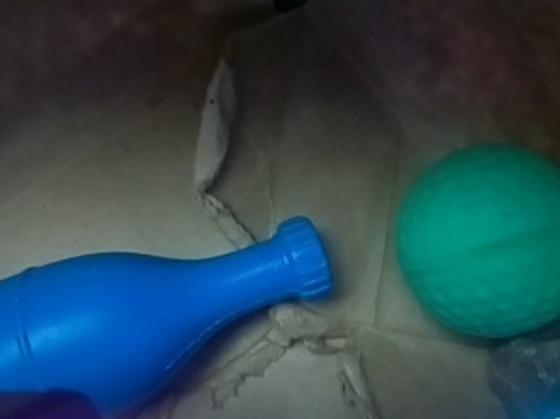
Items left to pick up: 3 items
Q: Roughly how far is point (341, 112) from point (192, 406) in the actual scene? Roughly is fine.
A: Approx. 8 cm.
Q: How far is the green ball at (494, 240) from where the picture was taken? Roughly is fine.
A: Approx. 10 cm.
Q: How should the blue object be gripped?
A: Across its narrow neck, gently.
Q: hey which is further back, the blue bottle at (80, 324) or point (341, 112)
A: Point (341, 112).
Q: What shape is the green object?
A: It is round, like a sphere.
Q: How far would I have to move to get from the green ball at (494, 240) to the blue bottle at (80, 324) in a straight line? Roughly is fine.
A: Approx. 8 cm.
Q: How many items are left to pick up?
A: There are 3 items left to pick up.
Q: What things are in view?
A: A blue bottle-shaped object, a green textured ball, and a pale, torn and creased surface are in view.
